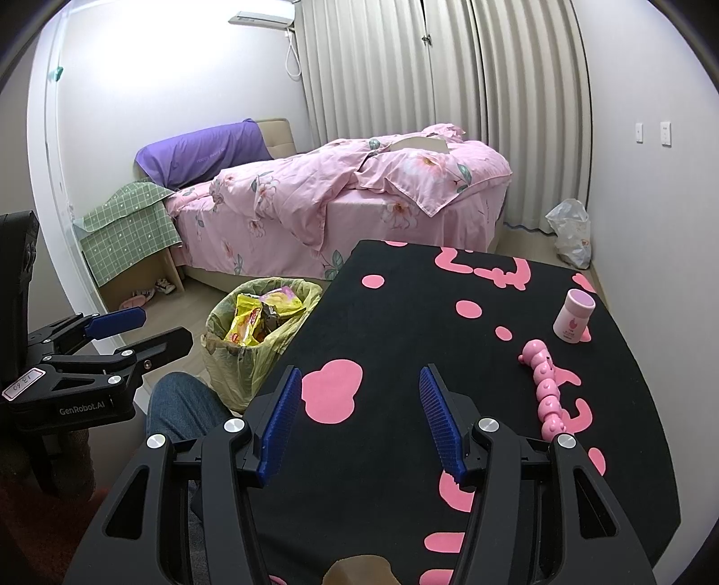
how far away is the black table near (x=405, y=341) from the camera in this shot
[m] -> About 0.353 m
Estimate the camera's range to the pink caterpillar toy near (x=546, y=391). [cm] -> About 23.9 cm
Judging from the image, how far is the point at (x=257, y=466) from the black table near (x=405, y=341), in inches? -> About 11.9 in
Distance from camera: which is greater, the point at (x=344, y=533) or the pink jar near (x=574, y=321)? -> The pink jar near (x=574, y=321)
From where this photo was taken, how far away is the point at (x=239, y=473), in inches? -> About 2.4 in
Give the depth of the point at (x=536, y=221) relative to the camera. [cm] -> About 192.8 cm
